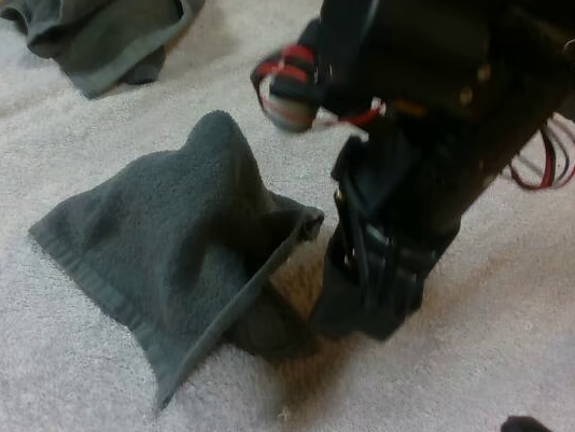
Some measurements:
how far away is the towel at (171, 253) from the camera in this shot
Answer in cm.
About 35.2cm.
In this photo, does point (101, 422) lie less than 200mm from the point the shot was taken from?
No.
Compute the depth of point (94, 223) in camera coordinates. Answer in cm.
About 38.5cm.
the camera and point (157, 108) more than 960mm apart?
No.
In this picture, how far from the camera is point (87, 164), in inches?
About 18.2in.
